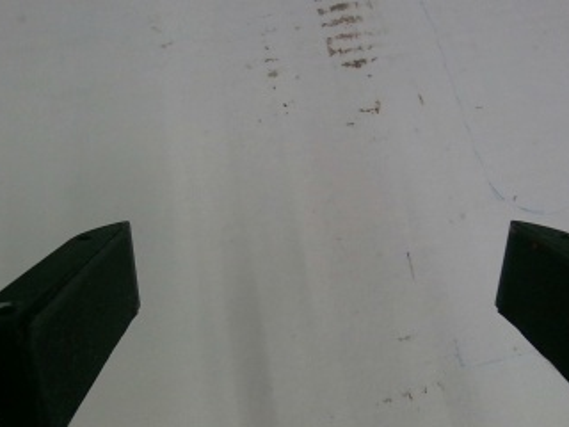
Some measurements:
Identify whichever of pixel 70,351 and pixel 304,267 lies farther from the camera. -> pixel 304,267
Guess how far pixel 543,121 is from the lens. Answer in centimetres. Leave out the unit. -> 25.2
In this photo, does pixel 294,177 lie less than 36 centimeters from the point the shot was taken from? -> yep
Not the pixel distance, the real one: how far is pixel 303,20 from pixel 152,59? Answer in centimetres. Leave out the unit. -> 10.0
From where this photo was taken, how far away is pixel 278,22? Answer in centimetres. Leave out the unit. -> 25.0
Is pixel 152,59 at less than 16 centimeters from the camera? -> nope
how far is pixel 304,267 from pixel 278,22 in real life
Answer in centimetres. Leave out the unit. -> 16.0
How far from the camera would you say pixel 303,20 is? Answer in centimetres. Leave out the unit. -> 25.2
